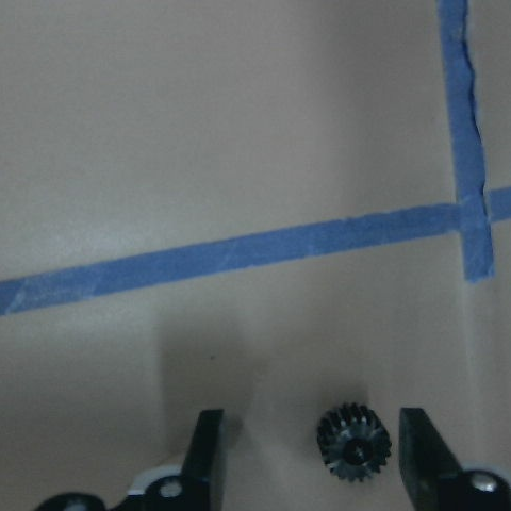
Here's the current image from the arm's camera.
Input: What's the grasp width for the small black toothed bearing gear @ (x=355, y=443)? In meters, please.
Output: 0.021m
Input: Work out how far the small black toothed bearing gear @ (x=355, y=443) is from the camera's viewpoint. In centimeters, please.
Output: 15.2cm
